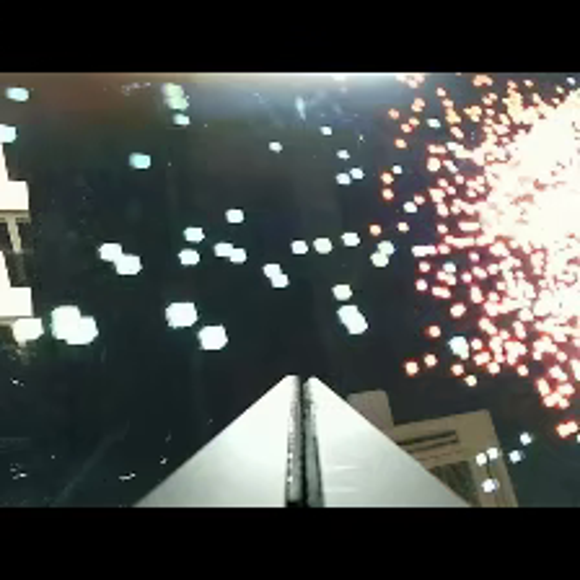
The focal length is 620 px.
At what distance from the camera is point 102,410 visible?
19.28 inches

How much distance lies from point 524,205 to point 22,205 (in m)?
0.55

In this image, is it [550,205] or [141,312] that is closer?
[141,312]

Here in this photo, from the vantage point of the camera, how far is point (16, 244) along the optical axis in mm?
518

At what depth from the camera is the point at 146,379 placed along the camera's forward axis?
51.1 cm

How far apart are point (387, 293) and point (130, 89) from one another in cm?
32.5

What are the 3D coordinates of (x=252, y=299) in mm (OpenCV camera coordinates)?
(-17, -1, 570)

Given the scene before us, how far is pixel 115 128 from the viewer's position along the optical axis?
59.1 centimetres

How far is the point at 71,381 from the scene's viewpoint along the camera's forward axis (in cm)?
49.0

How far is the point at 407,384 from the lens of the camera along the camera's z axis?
58.6 centimetres

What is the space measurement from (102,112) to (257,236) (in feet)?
0.62

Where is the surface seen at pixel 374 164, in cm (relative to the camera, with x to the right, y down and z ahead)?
(11.3, -14.8, 67.7)

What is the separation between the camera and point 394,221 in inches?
25.78

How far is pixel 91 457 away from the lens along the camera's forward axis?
0.47m

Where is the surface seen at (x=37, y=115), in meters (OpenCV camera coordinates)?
(-0.214, -0.170, 0.570)

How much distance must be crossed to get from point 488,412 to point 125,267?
1.204ft

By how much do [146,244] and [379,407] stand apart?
25.7 cm

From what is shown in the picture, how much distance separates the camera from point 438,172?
2.305 feet

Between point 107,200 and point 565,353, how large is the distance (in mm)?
493

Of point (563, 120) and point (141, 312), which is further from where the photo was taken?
point (563, 120)
